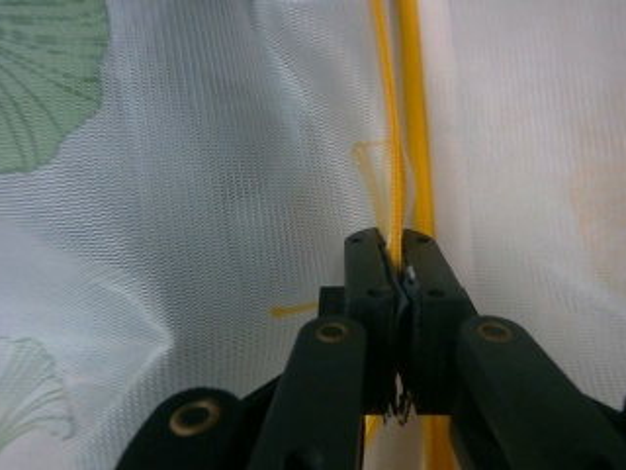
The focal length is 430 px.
1. is pixel [499, 369] behind pixel [61, 308] depth-wise
Reply YES or NO.
NO.
2. What is the true 3D distance from pixel [116, 288] to pixel [198, 218]? I need it in meters.
About 0.043 meters.
3. What's the straight distance from pixel [325, 36] over to pixel [26, 425]? I need it in meters.
About 0.180 meters.
4. I'd like to know which is nearer the camera: pixel [325, 36] or pixel [116, 288].
Pixel [325, 36].
